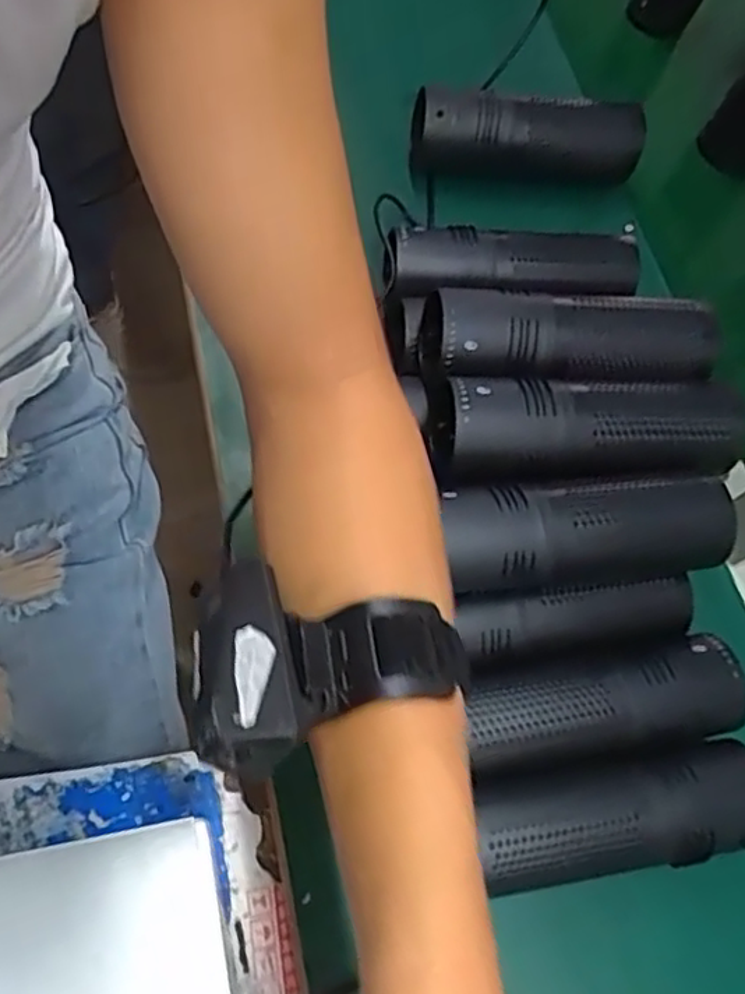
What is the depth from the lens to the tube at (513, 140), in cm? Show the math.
Edges: (410, 130), (644, 142)
Physical span across the view ≈ 17.6 cm
Apparent span = sqrt((644 - 410)^2 + (142 - 130)^2) = 234 px
Focal length ≈ 800 px
Depth = focal length * physical span / apparent span = 800 * 17.6 / 234 = 60.2 cm
